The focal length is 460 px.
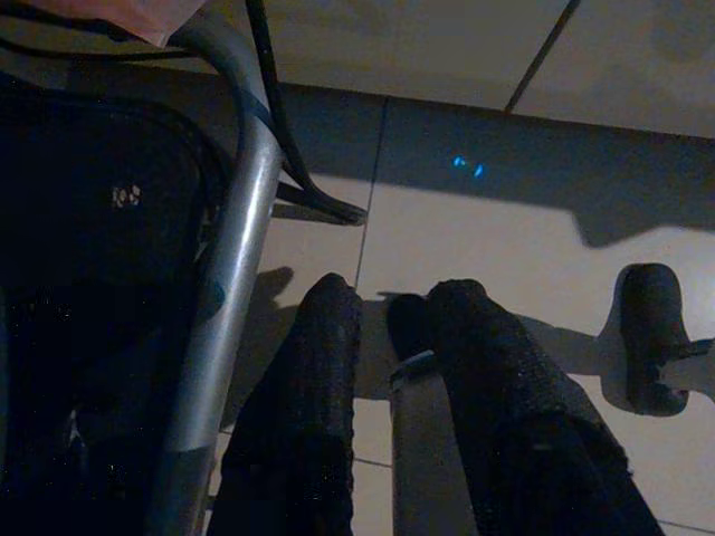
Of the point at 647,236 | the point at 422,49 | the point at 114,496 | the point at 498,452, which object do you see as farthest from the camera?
the point at 647,236

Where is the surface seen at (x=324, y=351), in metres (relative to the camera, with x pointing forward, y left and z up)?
(0.071, 0.006, -0.013)

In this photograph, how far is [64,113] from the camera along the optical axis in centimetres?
24.6

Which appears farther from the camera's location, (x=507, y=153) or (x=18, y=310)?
(x=507, y=153)

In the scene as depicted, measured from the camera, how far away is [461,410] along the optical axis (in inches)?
2.98

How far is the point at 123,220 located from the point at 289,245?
397 millimetres

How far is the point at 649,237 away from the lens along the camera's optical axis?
58.3 centimetres

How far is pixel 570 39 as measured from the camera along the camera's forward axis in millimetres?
393

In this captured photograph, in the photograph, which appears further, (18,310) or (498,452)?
(18,310)

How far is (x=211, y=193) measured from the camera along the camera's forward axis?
239 millimetres

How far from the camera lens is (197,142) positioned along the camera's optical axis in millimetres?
243

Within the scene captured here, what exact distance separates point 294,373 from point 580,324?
0.608m

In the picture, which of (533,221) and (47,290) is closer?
(47,290)

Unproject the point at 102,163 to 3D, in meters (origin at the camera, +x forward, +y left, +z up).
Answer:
(0.241, 0.142, 0.059)

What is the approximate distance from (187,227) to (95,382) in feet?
0.308

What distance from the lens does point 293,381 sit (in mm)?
66

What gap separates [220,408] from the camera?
0.209 metres

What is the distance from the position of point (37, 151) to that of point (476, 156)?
1.641 feet

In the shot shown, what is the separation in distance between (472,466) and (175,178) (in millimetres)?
218

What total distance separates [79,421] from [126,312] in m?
0.062

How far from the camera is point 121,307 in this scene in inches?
9.18

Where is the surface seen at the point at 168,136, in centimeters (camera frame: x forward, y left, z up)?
(23.9, 10.5, 7.3)

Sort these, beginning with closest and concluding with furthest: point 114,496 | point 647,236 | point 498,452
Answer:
1. point 498,452
2. point 114,496
3. point 647,236
